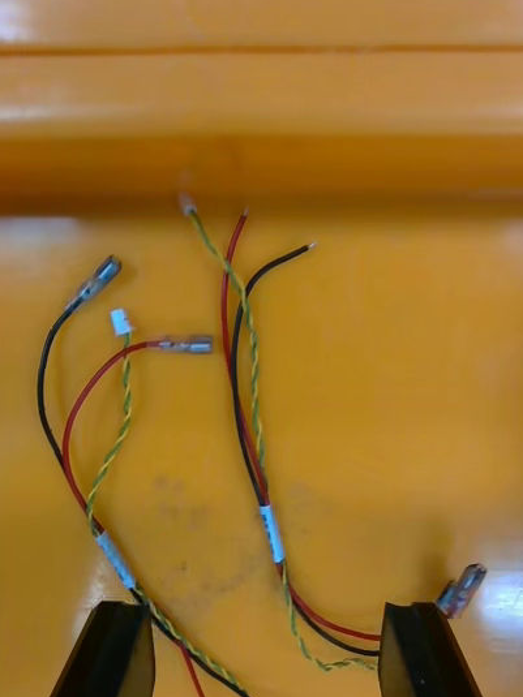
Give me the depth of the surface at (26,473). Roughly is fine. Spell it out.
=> Eighteen centimetres.
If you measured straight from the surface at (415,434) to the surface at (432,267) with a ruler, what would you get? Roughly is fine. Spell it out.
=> Six centimetres.
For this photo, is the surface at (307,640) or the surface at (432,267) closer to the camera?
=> The surface at (432,267).
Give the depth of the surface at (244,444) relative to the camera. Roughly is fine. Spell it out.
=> Eighteen centimetres.
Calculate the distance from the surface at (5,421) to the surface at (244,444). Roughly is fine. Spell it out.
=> Eight centimetres.
